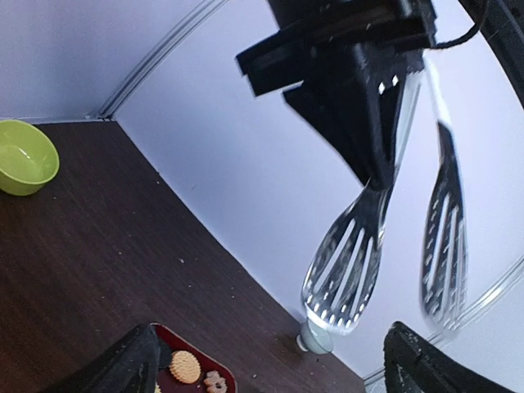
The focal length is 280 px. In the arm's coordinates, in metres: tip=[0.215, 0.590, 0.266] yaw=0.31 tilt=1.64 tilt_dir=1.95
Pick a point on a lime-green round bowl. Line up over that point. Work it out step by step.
Lime-green round bowl: pixel (29, 163)
Going straight down, the gripper lands: below the image
Error right in the image ≈ -0.254 m
Error up in the image ≈ 0.218 m
Image right, in the arm's axes = (cos(yaw), sin(yaw)) = (cos(0.31), sin(0.31)) = (0.952, 0.305)
Image up, in the arm's axes = (-sin(yaw), cos(yaw)) = (-0.305, 0.952)
Move = error right × image right + error up × image up = -0.254 × (0.952, 0.305) + 0.218 × (-0.305, 0.952) = (-0.308, 0.130) m
Goal = tip + move = (0.215, 0.590) + (-0.308, 0.130) = (-0.093, 0.720) m
Distance to move = √((-0.308)² + 0.130²) = 0.334 m
Already lined up (within 0.02 m)? 0.334 ≥ 0.02, so no
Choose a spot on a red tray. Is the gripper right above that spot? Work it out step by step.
Red tray: pixel (162, 331)
Going straight down, the gripper lands: below the image
Error right in the image ≈ 0.042 m
Error up in the image ≈ 0.180 m
Image right, in the arm's axes = (cos(yaw), sin(yaw)) = (cos(0.31), sin(0.31)) = (0.952, 0.305)
Image up, in the arm's axes = (-sin(yaw), cos(yaw)) = (-0.305, 0.952)
Move = error right × image right + error up × image up = 0.042 × (0.952, 0.305) + 0.180 × (-0.305, 0.952) = (-0.015, 0.184) m
Goal = tip + move = (0.215, 0.590) + (-0.015, 0.184) = (0.200, 0.774) m
Distance to move = √((-0.015)² + 0.184²) = 0.185 m
Lined up (within 0.02 m)? 0.185 ≥ 0.02, so no
